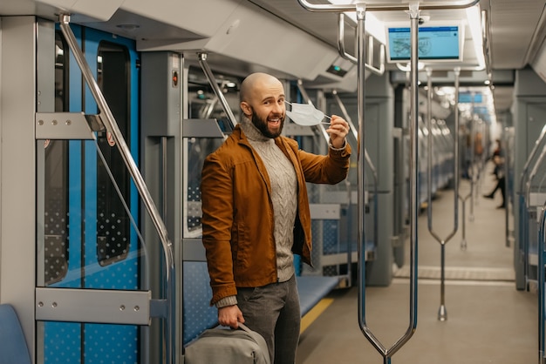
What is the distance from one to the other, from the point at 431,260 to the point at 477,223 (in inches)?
247

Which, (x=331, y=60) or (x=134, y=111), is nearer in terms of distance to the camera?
(x=134, y=111)

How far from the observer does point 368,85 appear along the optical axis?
9.88 metres

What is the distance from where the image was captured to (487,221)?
18500 mm

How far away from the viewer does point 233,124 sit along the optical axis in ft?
16.9

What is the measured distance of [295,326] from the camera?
3.65 meters

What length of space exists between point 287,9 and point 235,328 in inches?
98.4

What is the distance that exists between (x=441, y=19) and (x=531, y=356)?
2.73m

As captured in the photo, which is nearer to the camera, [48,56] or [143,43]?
[48,56]

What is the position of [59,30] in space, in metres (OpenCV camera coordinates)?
(-1.00, -0.71, 4.02)

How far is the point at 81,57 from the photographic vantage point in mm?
3561

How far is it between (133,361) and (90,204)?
1.10 meters

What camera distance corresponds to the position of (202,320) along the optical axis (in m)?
5.88

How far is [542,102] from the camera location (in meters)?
9.33

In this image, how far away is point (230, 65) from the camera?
6.01 metres

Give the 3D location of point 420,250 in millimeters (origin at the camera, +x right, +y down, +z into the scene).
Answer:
(2332, 1080, 13547)

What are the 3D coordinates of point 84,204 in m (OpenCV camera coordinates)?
(-0.95, 0.11, 4.30)

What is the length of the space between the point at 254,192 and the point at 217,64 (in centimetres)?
262

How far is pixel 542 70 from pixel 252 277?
18.7ft

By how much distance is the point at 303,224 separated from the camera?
3.62 m

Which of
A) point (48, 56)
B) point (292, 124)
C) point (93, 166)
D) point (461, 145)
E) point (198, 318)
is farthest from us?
point (461, 145)

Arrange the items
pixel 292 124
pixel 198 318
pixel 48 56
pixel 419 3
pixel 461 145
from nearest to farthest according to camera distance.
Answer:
pixel 419 3, pixel 48 56, pixel 198 318, pixel 292 124, pixel 461 145

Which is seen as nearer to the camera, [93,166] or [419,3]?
[419,3]
